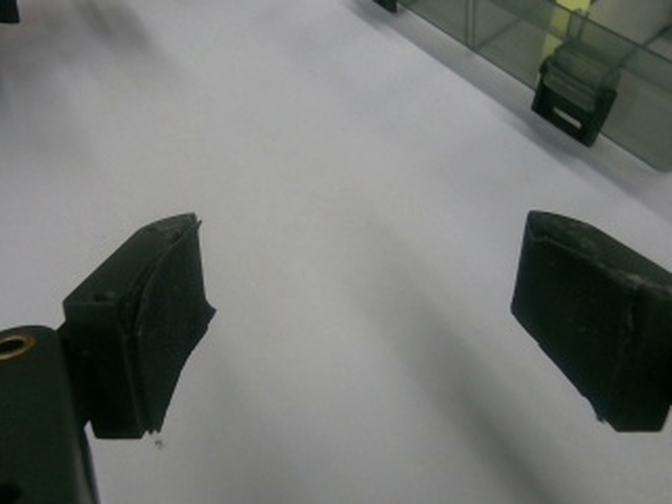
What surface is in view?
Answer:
A plain white surface
What is the Euclidean distance between the surface at <439, 106> and the box located at <618, 53>?
Answer:
7.0 cm.
Which of the surface at <439, 106> and the surface at <406, 301> is at the greater distance from the camera?
Answer:
The surface at <439, 106>.
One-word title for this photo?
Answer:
Gripper
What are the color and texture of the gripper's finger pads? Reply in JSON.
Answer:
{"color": "black", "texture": "rough"}
Estimate the distance that separates the surface at <591, 257> and the surface at <383, 85>.
Answer:
15.3 cm.
